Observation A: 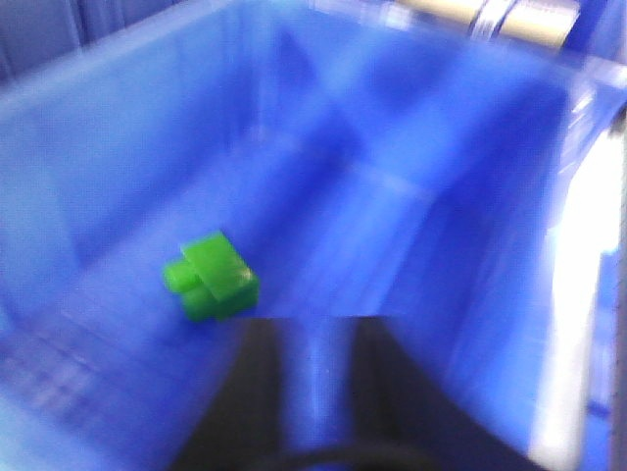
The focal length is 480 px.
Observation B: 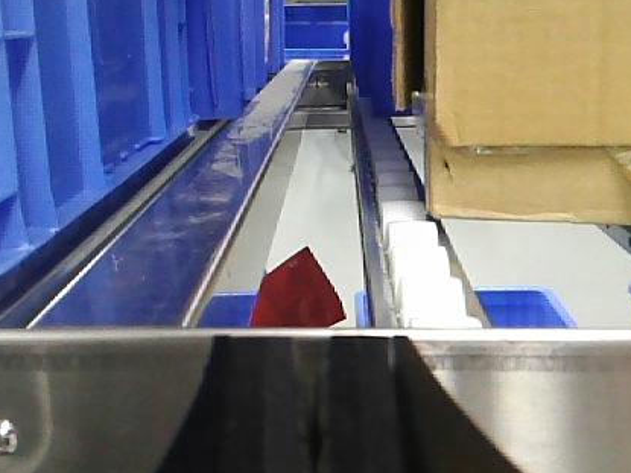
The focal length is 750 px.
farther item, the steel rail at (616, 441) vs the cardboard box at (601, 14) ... The cardboard box.
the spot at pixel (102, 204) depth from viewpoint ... 38.4 centimetres.
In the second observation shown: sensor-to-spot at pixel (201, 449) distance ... 8.5 centimetres.
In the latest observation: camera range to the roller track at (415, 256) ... 29.3 centimetres.
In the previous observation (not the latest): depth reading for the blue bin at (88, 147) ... 35.4 centimetres.
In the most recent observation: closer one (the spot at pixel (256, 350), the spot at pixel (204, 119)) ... The spot at pixel (256, 350).
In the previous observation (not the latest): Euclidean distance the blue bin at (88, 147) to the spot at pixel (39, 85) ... 5.9 centimetres.
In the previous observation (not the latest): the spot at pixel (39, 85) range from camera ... 30.4 centimetres.
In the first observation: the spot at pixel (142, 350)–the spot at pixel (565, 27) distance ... 81.4 centimetres.
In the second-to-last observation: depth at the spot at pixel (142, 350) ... 36.7 centimetres.
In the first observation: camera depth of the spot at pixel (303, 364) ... 38.7 centimetres.
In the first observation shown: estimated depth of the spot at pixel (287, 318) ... 41.0 centimetres.
